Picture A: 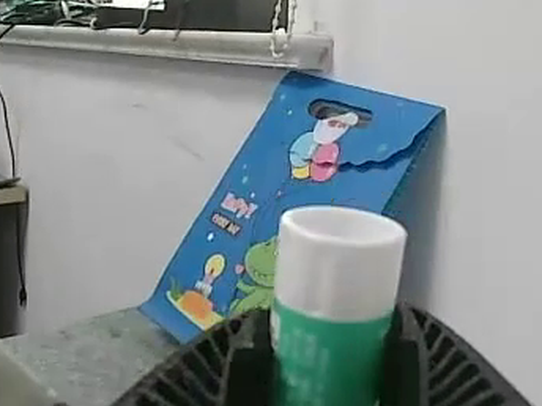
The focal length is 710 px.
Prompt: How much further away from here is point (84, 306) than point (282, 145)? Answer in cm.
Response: 45.1

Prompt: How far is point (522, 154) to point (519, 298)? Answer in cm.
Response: 10.6

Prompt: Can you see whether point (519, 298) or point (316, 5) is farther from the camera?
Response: point (316, 5)

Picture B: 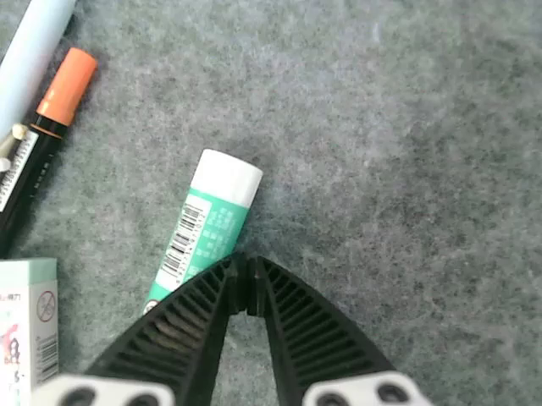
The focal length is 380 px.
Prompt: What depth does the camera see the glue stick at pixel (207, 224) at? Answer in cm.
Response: 11.9

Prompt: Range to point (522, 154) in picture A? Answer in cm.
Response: 49.3

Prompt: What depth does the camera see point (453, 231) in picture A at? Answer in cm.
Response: 54.9

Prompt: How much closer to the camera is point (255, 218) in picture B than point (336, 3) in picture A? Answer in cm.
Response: 49.1

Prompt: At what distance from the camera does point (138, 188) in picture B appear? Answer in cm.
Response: 13.6

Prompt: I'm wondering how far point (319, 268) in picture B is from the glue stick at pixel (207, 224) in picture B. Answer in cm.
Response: 4.1

